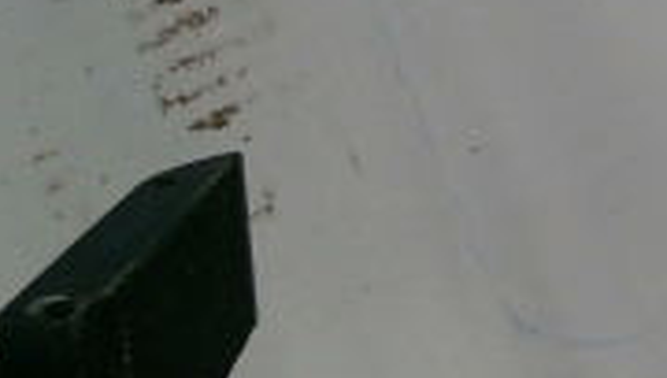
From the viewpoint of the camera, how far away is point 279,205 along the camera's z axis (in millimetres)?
267

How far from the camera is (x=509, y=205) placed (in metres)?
0.260

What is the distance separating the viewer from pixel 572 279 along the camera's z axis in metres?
0.255

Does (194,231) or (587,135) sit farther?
(587,135)

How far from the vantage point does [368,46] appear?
0.272 m

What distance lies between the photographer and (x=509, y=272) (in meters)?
0.257

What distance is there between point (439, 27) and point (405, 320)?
98 millimetres

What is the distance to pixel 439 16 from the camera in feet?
0.889

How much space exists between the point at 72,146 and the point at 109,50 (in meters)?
0.034

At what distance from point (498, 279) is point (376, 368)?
0.157 feet

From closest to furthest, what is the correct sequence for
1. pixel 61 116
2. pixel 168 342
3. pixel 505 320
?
pixel 168 342 < pixel 505 320 < pixel 61 116

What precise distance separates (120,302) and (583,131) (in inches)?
8.52

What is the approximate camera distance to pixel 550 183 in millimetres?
260

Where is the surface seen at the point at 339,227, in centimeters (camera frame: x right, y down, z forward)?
(0.3, 1.2, 26.4)

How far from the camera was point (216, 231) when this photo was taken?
9.2 centimetres

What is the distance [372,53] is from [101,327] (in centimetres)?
21.1

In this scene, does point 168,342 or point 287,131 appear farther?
point 287,131

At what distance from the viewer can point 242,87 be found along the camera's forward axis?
274 mm

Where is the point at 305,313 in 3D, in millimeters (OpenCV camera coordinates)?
(-7, 39, 262)

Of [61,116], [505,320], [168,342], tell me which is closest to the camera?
[168,342]

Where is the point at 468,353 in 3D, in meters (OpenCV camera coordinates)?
(0.044, 0.052, 0.255)

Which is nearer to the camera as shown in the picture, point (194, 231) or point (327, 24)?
point (194, 231)
